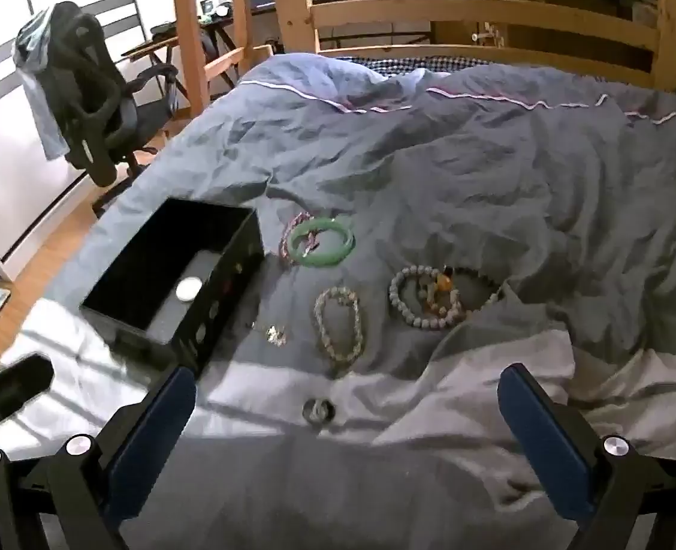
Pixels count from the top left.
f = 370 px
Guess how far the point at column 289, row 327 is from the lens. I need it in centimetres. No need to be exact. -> approx. 32 cm
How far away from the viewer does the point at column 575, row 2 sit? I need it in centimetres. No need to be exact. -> approx. 64 cm
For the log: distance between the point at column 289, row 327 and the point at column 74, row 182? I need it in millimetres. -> approx. 2307 mm
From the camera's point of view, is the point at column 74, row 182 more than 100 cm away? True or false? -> true
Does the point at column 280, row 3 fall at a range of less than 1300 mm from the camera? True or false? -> true
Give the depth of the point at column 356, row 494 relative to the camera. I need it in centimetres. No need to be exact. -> approx. 15 cm
